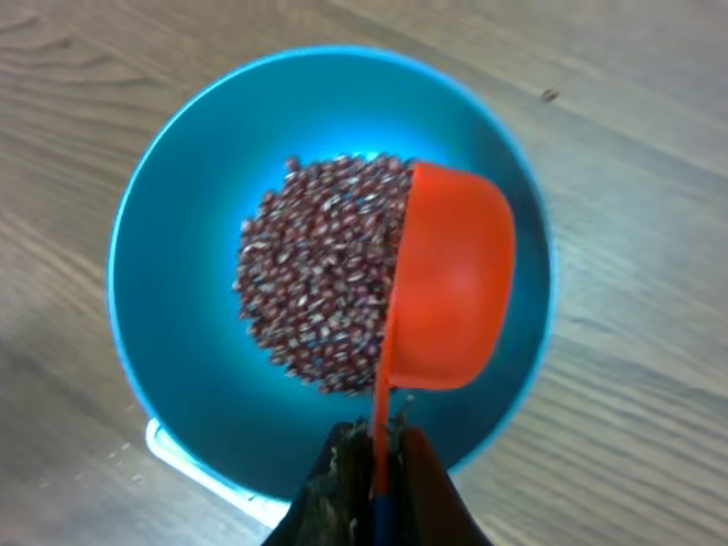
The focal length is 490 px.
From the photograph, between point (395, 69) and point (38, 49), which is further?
point (38, 49)

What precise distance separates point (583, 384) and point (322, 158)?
17.6cm

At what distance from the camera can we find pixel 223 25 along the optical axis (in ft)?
0.984

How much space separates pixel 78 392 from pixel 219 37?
0.234 metres

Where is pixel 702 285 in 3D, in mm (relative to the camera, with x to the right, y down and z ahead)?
(173, 7, 240)

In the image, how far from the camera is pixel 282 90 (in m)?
0.197

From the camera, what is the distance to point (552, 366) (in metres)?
0.255

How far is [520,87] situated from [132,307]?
22.0 centimetres

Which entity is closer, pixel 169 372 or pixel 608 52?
pixel 169 372

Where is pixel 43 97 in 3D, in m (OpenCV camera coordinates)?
(-0.205, -0.112, 0.324)

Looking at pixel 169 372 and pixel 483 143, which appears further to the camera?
pixel 169 372

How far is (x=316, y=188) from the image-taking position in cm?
23.3

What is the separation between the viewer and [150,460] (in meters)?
0.302

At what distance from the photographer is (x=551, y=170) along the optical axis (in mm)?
257

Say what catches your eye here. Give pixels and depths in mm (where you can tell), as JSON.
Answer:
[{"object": "bowl", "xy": [161, 228], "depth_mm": 209}, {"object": "red scoop", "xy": [452, 296]}, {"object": "beans", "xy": [316, 288], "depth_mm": 232}]

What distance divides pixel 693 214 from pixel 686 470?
5.16 inches

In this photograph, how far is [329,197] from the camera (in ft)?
0.757

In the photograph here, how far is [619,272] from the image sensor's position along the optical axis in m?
0.249
